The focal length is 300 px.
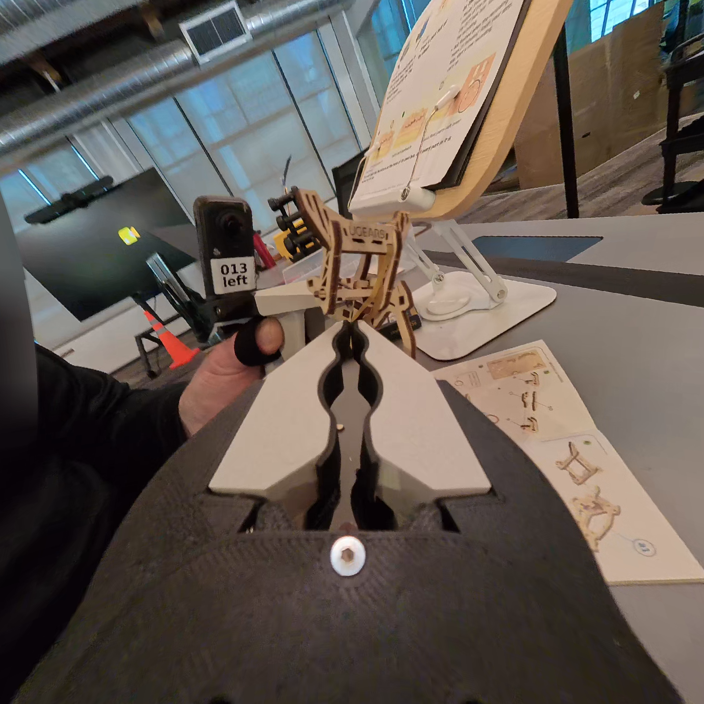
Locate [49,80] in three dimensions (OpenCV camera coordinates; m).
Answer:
(-3.316, -2.974, 3.236)

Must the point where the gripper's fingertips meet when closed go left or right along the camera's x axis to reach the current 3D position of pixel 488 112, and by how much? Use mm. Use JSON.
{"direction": "right", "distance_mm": 97}

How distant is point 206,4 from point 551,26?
5.421 meters

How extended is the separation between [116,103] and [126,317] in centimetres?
277.2

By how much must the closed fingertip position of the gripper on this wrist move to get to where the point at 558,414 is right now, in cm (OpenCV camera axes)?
(15.1, 6.1, 6.4)

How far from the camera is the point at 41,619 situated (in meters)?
0.235

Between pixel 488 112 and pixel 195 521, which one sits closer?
pixel 195 521

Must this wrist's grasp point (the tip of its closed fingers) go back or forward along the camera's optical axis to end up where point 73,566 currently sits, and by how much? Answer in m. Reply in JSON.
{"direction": "forward", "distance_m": 0.115}

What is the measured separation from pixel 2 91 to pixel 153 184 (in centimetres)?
207.4

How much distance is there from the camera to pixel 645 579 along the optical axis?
13.8cm

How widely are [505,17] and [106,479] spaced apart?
1.831ft

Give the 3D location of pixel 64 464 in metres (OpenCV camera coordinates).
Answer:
(-0.298, 0.116, 0.306)

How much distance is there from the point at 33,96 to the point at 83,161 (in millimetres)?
684

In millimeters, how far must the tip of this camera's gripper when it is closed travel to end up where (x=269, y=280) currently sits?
1342

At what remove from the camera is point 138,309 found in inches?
185.13

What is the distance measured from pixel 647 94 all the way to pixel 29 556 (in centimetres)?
447.9

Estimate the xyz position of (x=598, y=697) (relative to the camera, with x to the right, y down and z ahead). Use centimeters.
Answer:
(3.1, 4.3, 3.7)

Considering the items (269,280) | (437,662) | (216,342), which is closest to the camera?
(437,662)

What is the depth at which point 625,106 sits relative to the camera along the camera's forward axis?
2.610m

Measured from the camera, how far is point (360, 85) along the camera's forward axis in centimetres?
440.0

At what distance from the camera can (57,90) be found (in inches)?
131.04

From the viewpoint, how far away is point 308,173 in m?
4.881

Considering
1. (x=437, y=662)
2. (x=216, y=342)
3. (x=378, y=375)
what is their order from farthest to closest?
(x=216, y=342) > (x=378, y=375) > (x=437, y=662)

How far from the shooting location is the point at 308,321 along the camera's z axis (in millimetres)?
221

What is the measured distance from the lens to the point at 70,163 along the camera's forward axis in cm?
392.8

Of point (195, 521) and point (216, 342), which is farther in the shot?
point (216, 342)

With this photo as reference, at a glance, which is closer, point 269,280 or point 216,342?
point 216,342
